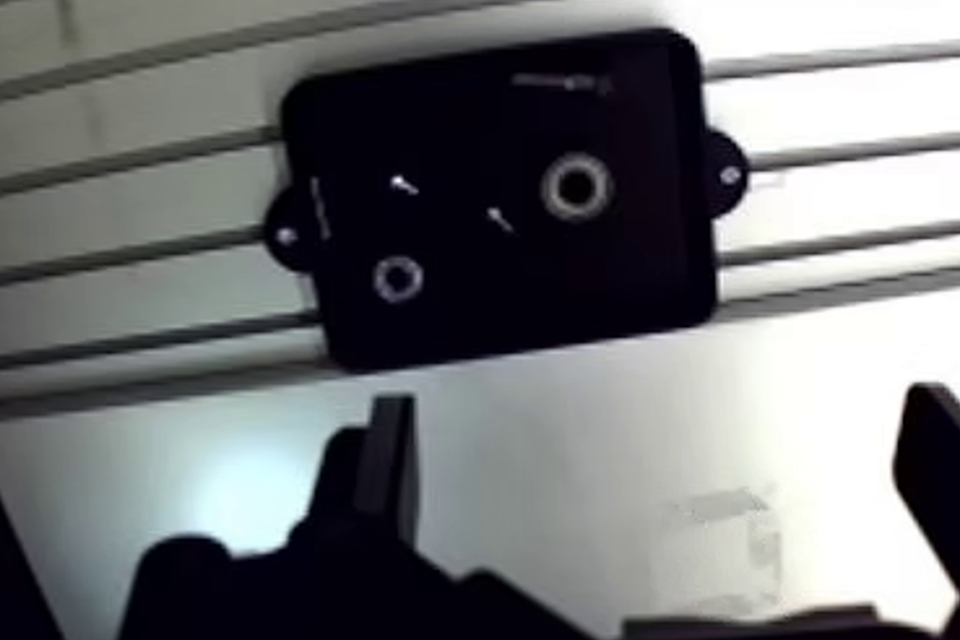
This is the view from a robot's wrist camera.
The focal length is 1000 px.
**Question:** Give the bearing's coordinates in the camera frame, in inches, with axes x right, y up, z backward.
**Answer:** (1.8, 2.1, -19.0)

